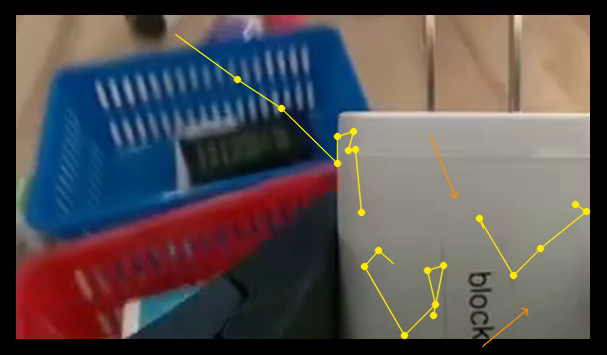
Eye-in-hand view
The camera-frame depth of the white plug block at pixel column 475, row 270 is 83mm.
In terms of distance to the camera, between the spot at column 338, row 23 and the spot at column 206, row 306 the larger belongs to the spot at column 338, row 23.
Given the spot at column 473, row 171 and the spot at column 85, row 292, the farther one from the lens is the spot at column 85, row 292.
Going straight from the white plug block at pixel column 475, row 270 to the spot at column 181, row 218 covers 206mm.
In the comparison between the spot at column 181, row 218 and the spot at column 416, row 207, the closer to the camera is the spot at column 416, row 207.
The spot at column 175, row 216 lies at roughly 277mm from the camera.
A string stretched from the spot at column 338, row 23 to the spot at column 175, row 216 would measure 240mm.
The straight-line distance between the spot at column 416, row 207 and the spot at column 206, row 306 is 29mm.
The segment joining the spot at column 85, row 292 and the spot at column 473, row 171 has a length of 229mm.
